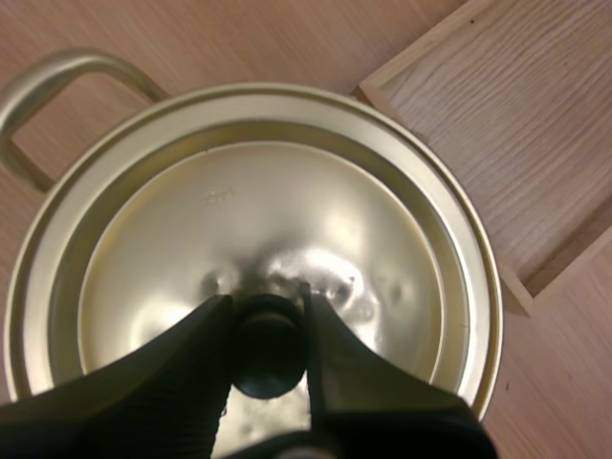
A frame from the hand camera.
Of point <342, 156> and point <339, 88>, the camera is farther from point <339, 88>.
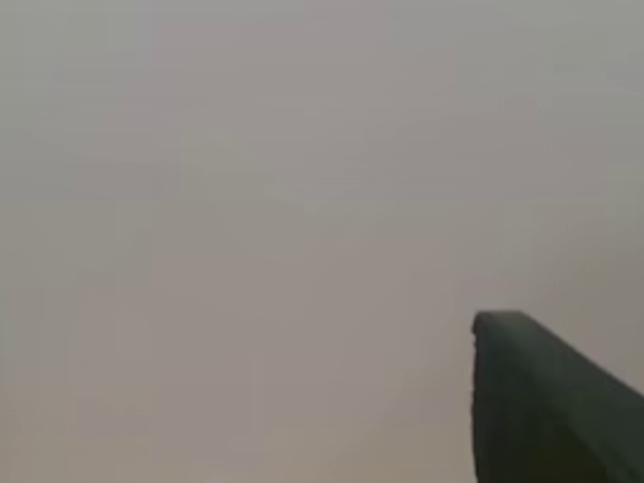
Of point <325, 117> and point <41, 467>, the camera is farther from point <41, 467>.
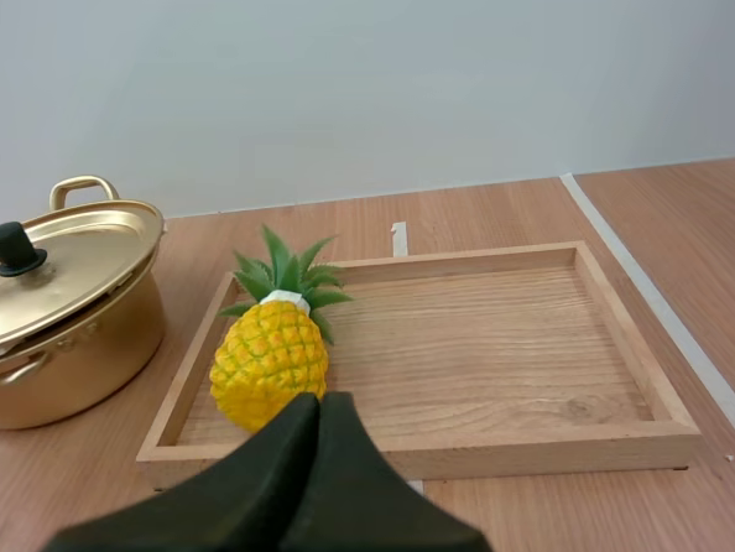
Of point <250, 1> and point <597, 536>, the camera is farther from point <250, 1>.
